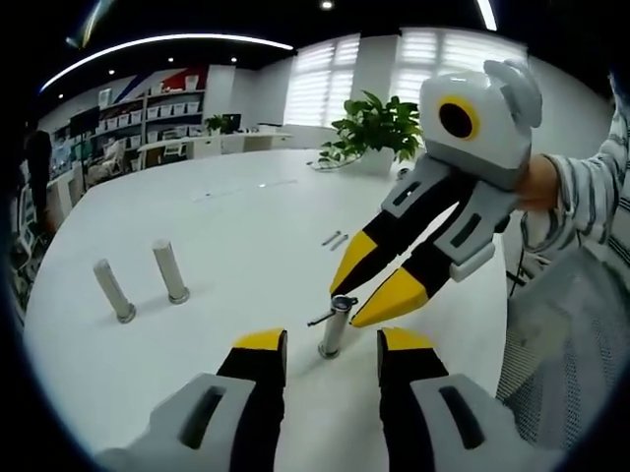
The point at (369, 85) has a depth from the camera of 88.4 inches.
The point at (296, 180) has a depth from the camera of 22.8 inches.
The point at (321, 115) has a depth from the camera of 120.5 inches.
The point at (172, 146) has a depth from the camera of 119.6 inches.
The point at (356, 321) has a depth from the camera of 4.6 inches.
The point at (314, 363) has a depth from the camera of 5.8 inches.
